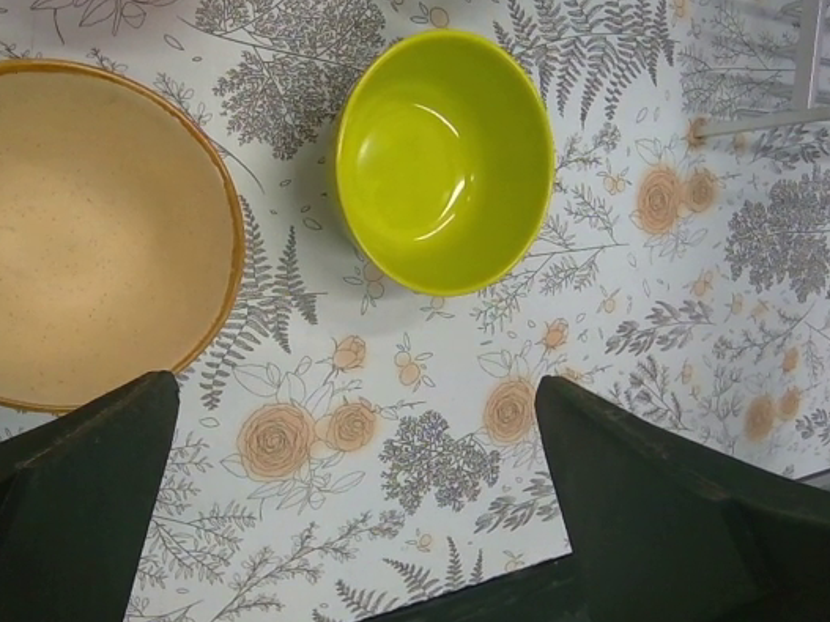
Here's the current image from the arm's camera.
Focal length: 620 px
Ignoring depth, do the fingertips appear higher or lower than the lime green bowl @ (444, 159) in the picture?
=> The fingertips are lower in the picture.
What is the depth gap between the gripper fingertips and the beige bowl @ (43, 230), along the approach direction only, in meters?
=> That'd be 0.093 meters.
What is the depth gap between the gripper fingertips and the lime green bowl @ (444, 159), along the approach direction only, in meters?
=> That'd be 0.180 meters.
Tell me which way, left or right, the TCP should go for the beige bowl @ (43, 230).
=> Confirmed: left.
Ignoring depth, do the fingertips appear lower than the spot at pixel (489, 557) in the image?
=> No.
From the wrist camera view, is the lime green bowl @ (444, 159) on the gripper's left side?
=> no
